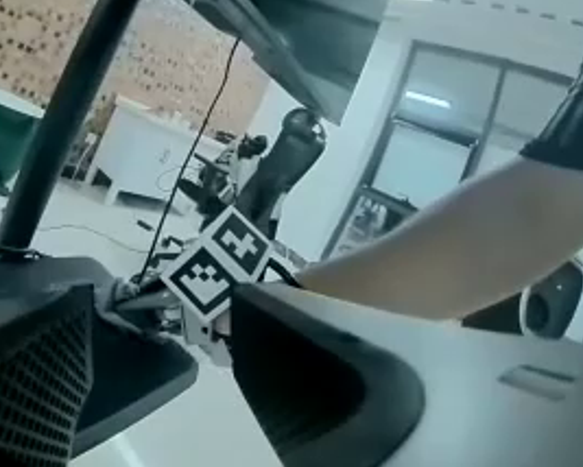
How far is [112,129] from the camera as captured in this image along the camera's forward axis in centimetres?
225.1

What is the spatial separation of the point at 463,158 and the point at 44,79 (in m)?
3.766

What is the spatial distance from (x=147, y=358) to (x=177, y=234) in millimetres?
2201

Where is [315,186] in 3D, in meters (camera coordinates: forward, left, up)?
(3.556, -0.256, 0.475)

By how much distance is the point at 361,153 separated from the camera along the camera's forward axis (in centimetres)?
344.4

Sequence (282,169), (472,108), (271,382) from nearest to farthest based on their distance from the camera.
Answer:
(271,382)
(282,169)
(472,108)

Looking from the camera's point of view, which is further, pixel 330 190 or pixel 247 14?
pixel 330 190

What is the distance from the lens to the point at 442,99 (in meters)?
3.327

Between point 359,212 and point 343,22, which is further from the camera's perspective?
point 359,212

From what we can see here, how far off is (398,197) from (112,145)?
9.189ft

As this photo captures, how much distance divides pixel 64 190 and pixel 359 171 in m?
2.741

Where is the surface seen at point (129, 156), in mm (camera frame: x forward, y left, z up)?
(2213, 1177, 541)

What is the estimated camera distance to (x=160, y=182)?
8.372 ft

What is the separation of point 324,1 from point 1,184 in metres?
1.976

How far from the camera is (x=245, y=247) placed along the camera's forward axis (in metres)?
0.319

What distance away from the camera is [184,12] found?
2257 mm

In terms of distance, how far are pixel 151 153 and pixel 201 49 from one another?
1158 millimetres

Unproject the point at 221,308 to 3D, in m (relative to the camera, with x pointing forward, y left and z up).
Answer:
(0.309, 0.060, -0.070)

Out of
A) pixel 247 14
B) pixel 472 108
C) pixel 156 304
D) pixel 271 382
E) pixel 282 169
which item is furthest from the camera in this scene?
pixel 472 108

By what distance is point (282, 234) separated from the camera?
3664 mm

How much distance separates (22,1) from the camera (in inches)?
49.28

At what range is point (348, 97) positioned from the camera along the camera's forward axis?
726 mm

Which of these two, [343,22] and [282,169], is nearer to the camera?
[343,22]
